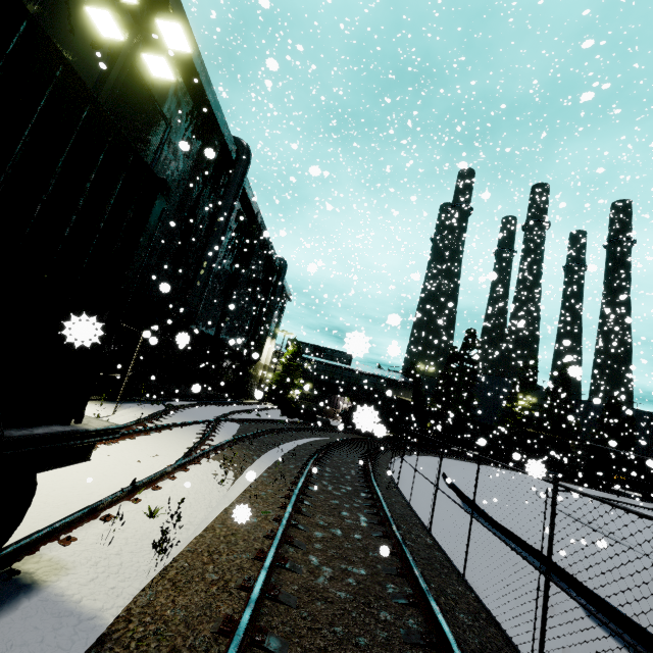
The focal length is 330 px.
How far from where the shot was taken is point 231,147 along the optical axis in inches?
766

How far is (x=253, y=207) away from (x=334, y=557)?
24.6 m

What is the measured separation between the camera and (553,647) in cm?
436

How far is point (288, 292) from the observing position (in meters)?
45.1

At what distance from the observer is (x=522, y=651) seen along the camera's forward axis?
4121 mm

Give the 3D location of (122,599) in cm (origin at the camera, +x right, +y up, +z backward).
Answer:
(-199, -267, -319)

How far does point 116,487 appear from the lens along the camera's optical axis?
5422mm

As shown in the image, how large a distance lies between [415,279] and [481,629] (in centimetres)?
571

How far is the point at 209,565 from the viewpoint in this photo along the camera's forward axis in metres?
4.07

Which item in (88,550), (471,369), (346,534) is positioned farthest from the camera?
(471,369)

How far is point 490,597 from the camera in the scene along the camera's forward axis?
5336 millimetres

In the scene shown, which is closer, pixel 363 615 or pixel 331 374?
pixel 363 615

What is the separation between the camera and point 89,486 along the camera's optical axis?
5.27 meters

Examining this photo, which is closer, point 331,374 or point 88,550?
point 88,550

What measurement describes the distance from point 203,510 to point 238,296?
25.1 m

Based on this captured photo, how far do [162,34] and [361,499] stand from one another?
12.6 metres

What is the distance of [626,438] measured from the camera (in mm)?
50656

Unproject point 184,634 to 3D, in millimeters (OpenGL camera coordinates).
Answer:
(-1263, -2729, -2896)

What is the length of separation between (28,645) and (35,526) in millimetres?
1751

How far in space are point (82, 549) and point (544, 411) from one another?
59639mm

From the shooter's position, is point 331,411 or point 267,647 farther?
point 331,411

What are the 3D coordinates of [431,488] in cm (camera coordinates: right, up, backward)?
(436, -674, -1361)

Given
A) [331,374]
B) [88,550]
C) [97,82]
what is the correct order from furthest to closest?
[331,374] > [97,82] > [88,550]
